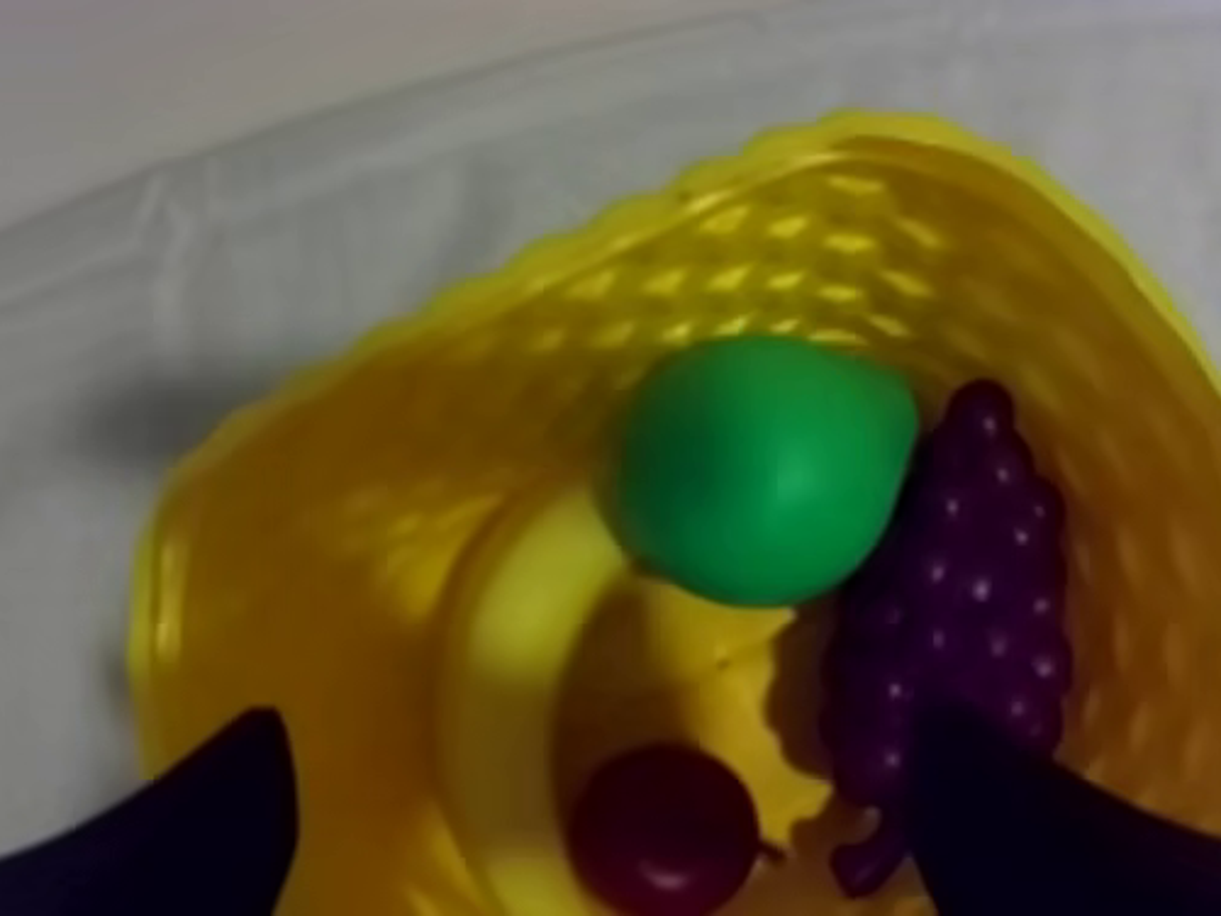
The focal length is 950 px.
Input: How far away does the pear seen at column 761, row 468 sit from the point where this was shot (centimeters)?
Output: 20.6 cm
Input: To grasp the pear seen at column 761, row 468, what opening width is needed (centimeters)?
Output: 6.9 cm
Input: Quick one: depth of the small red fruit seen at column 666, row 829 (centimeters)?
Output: 22.6 cm
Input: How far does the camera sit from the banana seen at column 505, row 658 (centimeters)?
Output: 24.2 cm
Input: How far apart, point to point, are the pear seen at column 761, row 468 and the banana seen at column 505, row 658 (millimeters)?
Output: 85 mm
